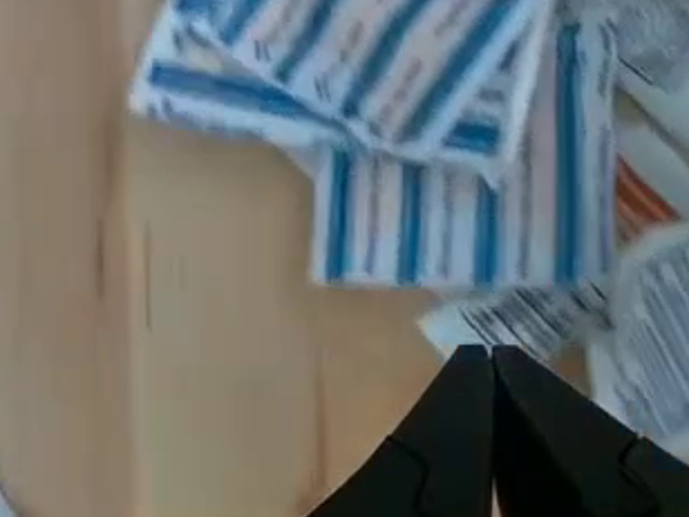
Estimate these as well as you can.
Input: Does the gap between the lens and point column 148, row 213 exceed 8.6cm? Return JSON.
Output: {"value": true}
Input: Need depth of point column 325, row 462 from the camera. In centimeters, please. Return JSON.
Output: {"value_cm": 16.0}
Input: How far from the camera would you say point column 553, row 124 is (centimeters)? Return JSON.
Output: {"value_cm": 14.2}
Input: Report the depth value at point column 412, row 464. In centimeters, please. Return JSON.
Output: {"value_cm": 6.9}
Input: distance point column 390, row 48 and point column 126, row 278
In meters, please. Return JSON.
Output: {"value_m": 0.082}
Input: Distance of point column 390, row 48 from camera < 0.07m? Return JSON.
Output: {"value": false}
